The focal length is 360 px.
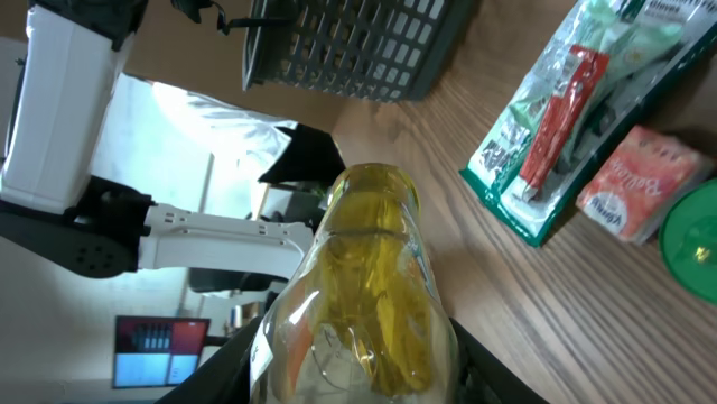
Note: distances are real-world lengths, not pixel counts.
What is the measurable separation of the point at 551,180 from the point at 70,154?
429 mm

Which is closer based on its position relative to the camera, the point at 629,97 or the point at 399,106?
the point at 629,97

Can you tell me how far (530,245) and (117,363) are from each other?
70.05 inches

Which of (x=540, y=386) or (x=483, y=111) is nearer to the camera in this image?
(x=540, y=386)

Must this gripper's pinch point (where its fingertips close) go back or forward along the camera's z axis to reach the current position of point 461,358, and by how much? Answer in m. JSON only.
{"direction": "back", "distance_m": 0.022}

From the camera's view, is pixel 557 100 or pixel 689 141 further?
pixel 557 100

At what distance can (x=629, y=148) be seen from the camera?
0.893 ft

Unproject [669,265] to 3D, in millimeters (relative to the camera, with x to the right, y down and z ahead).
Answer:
(169, 34, 193)

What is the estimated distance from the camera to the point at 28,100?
0.908 feet

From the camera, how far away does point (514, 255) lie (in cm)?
38.5

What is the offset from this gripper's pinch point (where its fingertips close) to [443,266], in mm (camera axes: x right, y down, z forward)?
(119, 53, 394)

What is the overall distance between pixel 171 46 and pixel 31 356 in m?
4.118

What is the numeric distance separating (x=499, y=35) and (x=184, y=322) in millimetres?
1538

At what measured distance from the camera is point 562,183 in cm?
33.2

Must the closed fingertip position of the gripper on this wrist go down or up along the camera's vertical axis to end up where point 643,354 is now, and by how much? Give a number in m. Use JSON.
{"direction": "down", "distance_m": 0.078}

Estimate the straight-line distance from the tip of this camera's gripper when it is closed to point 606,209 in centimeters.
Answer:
27.1

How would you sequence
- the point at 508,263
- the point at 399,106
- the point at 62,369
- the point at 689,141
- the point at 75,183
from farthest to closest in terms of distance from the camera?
the point at 62,369 → the point at 399,106 → the point at 508,263 → the point at 75,183 → the point at 689,141

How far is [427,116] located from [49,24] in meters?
0.468

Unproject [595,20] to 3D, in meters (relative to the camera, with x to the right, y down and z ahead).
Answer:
(0.197, -0.148, 0.294)

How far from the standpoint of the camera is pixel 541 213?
0.351m

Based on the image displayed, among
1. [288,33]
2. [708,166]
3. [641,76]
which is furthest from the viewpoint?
[288,33]

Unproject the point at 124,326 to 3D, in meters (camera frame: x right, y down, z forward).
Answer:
(-0.912, 0.494, 1.427)

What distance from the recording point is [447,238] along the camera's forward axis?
488mm

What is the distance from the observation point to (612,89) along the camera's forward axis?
0.980 feet

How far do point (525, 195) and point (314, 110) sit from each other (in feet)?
2.306

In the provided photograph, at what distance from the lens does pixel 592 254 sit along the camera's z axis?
0.312 meters

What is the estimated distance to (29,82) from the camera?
0.270 metres
